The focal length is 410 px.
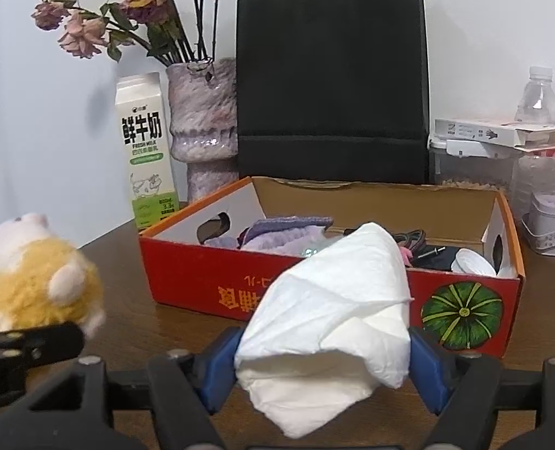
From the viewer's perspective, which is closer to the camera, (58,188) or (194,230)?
(194,230)

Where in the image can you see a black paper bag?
[333,85]

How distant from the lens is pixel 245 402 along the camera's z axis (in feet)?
0.830

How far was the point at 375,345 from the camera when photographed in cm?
11.4

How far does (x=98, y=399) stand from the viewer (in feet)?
0.233

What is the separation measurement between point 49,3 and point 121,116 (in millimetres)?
263

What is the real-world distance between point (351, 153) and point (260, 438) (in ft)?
1.190

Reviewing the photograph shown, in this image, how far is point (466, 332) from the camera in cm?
25.9

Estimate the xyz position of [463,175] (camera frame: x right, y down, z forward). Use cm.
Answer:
(22.2, -6.2, 45.3)

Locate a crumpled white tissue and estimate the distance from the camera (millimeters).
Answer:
(335, 327), 119 millimeters

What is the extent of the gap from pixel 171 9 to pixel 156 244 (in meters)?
0.330

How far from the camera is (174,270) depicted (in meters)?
0.357

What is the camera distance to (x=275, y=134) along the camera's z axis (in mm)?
532

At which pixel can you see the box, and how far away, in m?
[196, 286], 0.353 m

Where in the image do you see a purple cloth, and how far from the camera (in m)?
(281, 225), 0.392 m

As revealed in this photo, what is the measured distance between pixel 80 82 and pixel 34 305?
795 mm

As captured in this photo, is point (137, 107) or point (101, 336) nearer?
point (101, 336)

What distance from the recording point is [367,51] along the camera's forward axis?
444mm

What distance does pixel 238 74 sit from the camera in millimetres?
527

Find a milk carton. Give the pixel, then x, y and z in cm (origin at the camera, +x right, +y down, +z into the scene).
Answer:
(146, 150), at (-19.6, -11.0, 57.8)

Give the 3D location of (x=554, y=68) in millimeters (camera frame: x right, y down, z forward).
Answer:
(373, -224, 437)

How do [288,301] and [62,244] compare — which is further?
[62,244]
